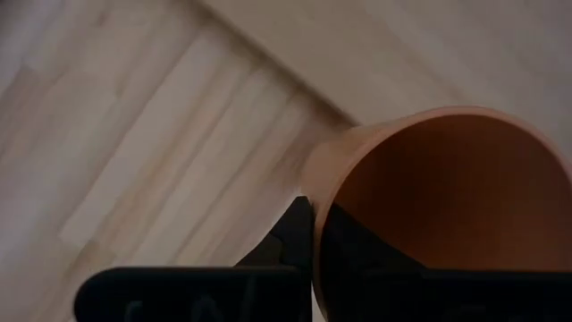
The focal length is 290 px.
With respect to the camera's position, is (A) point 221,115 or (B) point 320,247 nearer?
(B) point 320,247

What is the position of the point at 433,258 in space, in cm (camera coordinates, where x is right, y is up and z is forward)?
(6.9, -4.5, 13.7)

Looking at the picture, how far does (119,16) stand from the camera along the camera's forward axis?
23.2cm

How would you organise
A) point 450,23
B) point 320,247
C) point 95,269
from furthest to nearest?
point 95,269 → point 450,23 → point 320,247

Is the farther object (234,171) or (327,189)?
(234,171)

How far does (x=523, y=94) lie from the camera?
9.21 inches

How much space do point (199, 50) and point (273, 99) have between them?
0.07 metres

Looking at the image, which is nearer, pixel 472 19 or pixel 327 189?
pixel 327 189

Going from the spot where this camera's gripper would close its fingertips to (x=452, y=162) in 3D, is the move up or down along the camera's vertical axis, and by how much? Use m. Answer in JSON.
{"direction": "up", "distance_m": 0.020}

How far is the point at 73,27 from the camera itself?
229mm

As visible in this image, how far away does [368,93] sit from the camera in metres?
0.22

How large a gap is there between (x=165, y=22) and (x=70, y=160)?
138 millimetres

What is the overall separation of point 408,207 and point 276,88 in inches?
5.93

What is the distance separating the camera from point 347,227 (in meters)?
0.08

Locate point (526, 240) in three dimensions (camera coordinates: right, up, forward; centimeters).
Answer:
(8.9, -2.8, 10.6)

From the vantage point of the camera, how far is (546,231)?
0.331ft

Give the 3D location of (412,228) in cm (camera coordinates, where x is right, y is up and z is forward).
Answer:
(6.6, -3.4, 15.3)

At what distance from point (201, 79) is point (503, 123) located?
0.22 metres

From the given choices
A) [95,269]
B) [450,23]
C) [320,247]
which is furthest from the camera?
[95,269]

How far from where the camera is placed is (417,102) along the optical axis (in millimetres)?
223

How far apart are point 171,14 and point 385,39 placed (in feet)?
0.57

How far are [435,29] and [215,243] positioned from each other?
0.822 ft

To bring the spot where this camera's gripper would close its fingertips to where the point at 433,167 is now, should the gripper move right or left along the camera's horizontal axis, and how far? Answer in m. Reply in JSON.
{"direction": "right", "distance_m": 0.062}

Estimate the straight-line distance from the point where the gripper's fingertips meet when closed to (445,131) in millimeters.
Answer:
62

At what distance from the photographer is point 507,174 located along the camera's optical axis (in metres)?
0.11

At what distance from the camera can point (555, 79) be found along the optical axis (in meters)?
0.24

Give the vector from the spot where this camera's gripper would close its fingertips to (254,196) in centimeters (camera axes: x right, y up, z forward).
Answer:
(-4.0, -0.9, 14.7)
